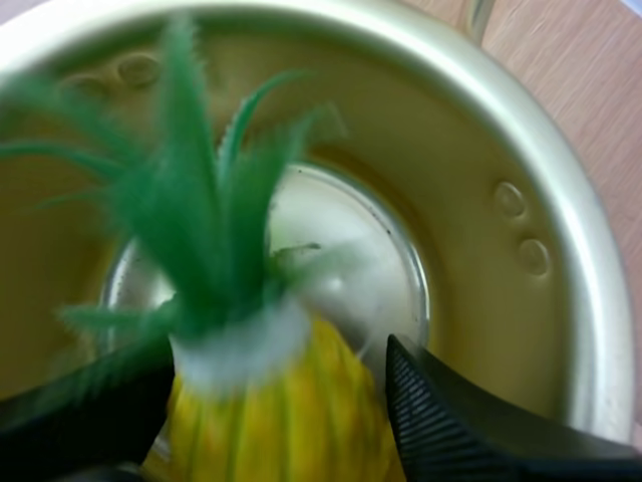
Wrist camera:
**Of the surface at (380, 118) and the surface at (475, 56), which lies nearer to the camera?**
That would be the surface at (475, 56).

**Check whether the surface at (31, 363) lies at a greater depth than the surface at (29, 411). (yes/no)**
yes

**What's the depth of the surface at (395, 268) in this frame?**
It's roughly 14.5 cm from the lens.

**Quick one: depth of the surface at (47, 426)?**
About 6.5 cm.

